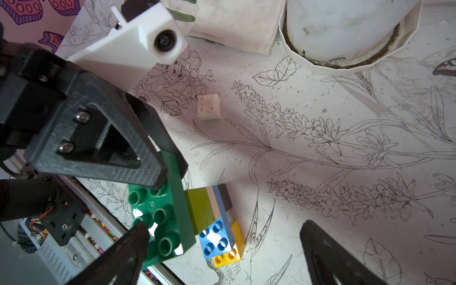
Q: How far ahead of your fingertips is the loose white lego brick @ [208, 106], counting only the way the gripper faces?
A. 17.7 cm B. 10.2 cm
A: A.
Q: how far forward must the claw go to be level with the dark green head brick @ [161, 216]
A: 0.8 cm
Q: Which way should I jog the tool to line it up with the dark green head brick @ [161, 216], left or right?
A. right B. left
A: B.
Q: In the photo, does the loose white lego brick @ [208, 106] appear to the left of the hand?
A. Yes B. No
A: A.
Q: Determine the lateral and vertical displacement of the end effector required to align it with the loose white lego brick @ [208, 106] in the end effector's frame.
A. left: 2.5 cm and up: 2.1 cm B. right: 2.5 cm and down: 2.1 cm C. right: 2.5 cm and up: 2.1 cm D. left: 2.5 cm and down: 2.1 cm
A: A.
